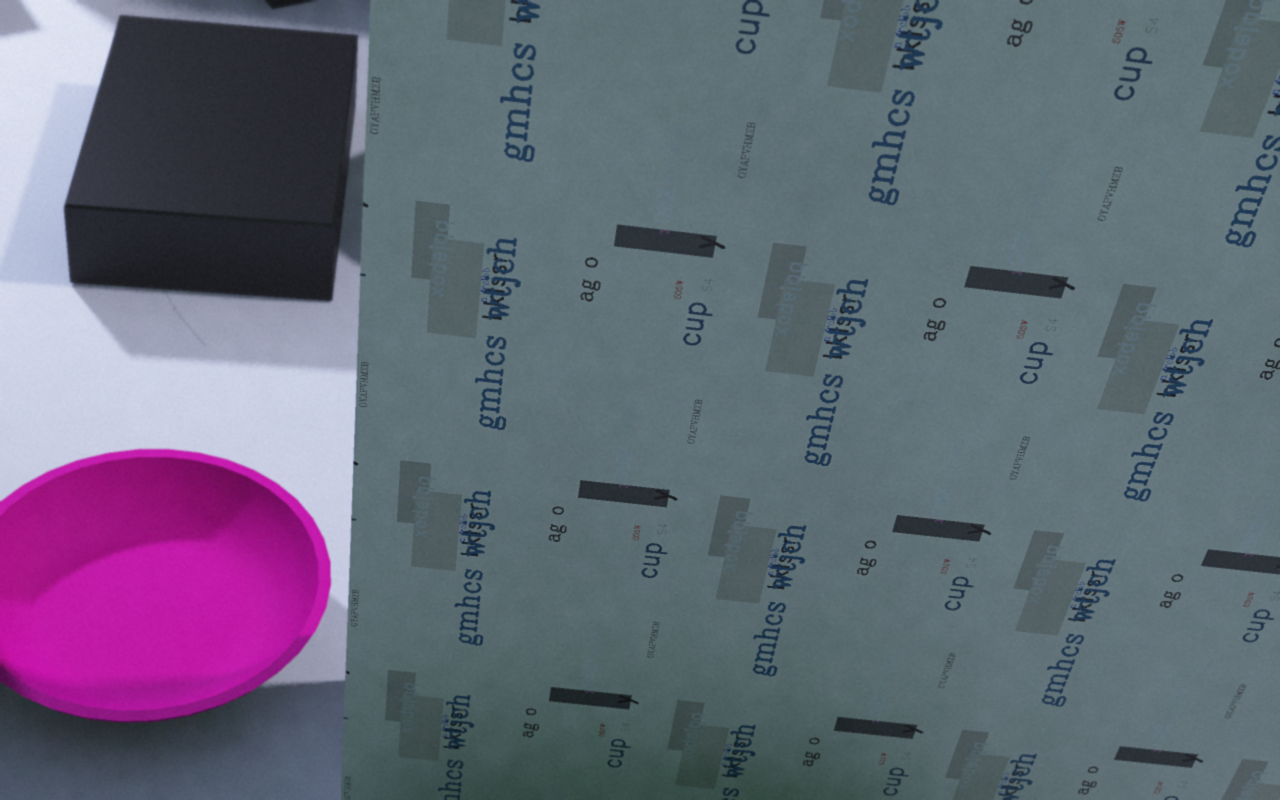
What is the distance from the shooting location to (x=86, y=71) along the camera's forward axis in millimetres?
657

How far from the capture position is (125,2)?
2.265 ft

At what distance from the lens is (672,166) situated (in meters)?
0.318

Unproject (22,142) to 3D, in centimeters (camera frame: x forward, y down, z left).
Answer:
(62.5, -8.0, 19.1)

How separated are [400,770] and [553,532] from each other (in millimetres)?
80

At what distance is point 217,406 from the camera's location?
54.8 centimetres

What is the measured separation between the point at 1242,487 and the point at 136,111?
36.2 cm

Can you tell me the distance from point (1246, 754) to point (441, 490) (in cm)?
17.4

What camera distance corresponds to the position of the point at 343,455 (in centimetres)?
54.0

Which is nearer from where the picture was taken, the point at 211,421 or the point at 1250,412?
the point at 1250,412

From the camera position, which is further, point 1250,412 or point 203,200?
point 203,200

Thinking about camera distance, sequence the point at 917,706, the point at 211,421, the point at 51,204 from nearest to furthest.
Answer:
1. the point at 917,706
2. the point at 211,421
3. the point at 51,204

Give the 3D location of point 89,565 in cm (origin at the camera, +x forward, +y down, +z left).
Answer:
(49.5, 4.1, 13.5)

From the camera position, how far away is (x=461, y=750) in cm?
41.8

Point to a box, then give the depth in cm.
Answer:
(215, 160), 58.3 cm

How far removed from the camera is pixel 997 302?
0.334m

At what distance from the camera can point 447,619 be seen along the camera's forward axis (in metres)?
0.391

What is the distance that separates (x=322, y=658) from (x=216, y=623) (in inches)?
1.06
